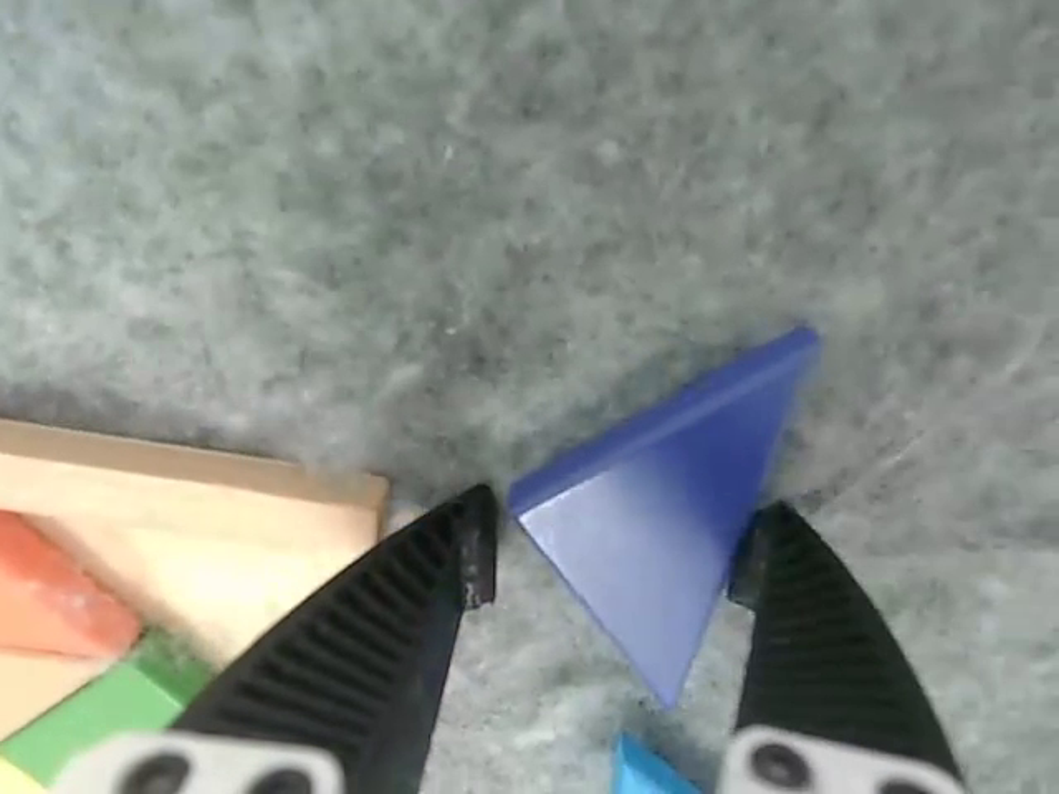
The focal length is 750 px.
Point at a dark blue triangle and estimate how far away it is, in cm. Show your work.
Location: (637, 513)
Endpoints: (571, 450), (747, 521)
Apparent size = √((747 - 571)² + (521 - 450)²) = 190 px
Actual size ≈ 2.7 cm
Distance from the camera = focal length · actual size / apparent size = 750 · 2.7 / 190 = 10.7 cm
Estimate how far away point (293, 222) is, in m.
0.099
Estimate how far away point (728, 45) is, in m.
0.086
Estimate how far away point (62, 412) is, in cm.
11.4
